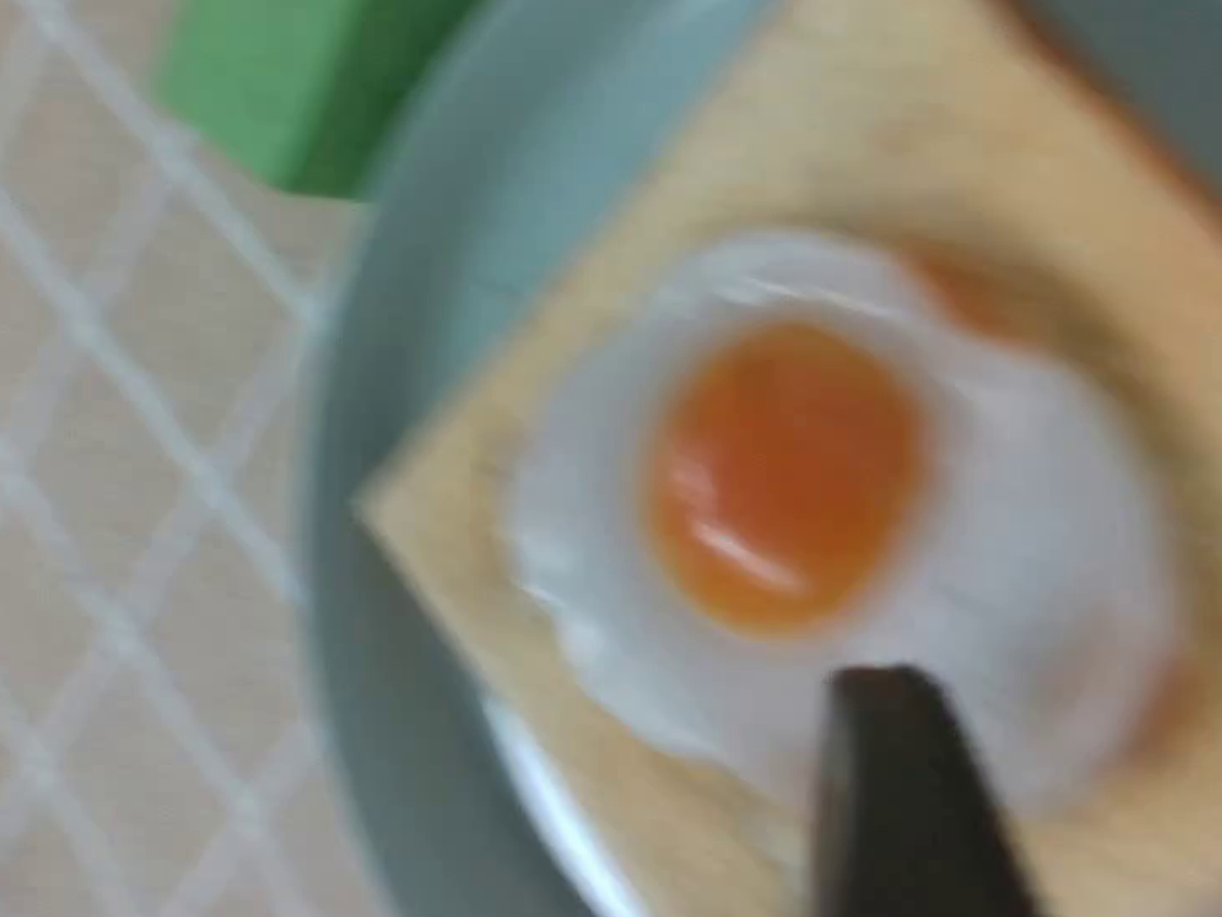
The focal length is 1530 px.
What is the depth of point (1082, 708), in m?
0.169
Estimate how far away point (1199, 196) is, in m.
0.160
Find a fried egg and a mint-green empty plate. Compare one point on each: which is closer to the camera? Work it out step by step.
Fried egg: pixel (790, 472), depth ≈ 18.1 cm
Mint-green empty plate: pixel (340, 483), depth ≈ 24.0 cm
Compare the depths: 18.1 < 24.0
Closer: fried egg
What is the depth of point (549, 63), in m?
0.218
